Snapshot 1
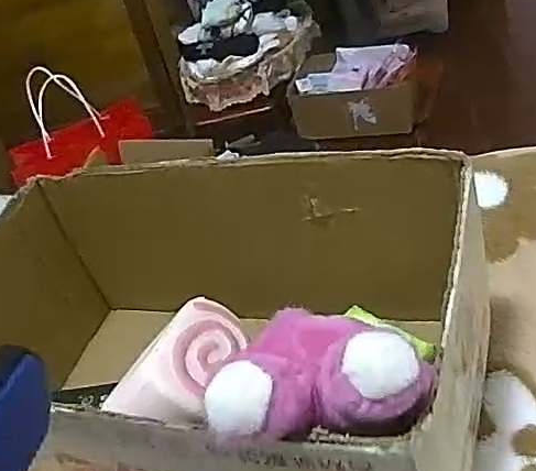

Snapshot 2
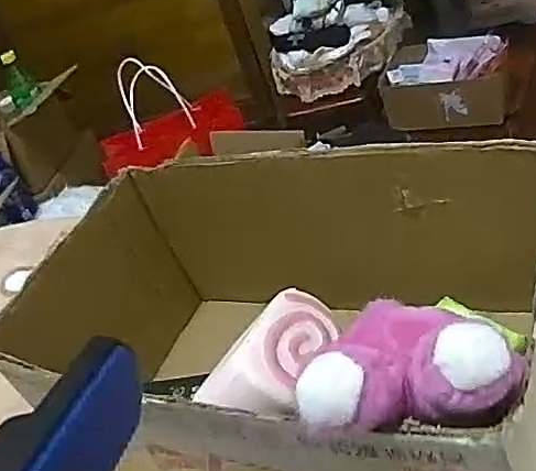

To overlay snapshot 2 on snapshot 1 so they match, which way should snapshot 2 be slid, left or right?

left

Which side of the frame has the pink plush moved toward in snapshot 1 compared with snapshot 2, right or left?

left

